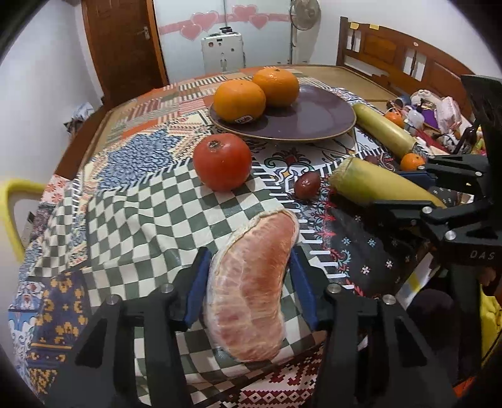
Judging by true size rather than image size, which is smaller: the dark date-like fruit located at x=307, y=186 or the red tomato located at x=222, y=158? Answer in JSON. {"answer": "dark date-like fruit"}
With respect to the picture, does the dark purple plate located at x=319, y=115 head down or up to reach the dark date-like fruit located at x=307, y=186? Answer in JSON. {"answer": "down"}
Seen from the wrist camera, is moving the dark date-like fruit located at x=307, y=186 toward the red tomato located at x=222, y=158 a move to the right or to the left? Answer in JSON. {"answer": "left"}
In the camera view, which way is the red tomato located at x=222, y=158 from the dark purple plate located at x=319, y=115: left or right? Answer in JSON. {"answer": "left"}
